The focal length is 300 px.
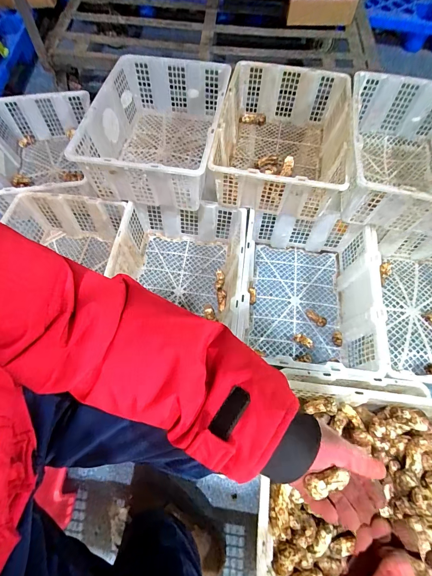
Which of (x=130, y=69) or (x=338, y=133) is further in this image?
(x=130, y=69)

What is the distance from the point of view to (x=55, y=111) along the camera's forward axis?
1.23 metres

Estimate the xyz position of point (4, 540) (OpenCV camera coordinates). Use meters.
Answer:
(-0.216, 0.257, 0.301)

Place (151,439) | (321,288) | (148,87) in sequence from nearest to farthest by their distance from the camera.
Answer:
(151,439) → (321,288) → (148,87)

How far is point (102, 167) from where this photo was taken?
766mm

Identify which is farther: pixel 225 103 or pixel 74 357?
pixel 225 103

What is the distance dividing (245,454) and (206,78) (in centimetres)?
102.1

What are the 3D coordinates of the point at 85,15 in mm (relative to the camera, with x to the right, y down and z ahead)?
(-579, -1204, 1308)

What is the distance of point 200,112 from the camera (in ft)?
3.36

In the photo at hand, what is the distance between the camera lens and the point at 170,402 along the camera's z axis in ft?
0.91

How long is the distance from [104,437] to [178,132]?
0.93 metres

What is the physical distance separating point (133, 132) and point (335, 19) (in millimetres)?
809

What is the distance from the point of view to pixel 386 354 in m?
0.69

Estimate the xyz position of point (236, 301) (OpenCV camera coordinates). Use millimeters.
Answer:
(52, 33, 738)

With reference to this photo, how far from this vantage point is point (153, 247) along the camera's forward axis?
38.77 inches

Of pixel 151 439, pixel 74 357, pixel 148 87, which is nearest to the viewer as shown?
pixel 74 357

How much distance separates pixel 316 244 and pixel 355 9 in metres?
0.83

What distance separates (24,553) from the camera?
1.056 ft

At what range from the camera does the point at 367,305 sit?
763 mm

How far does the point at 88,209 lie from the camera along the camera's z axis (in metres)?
0.93

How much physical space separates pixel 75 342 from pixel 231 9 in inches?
51.55

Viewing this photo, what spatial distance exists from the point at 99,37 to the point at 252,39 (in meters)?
0.63

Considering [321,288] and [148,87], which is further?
[148,87]
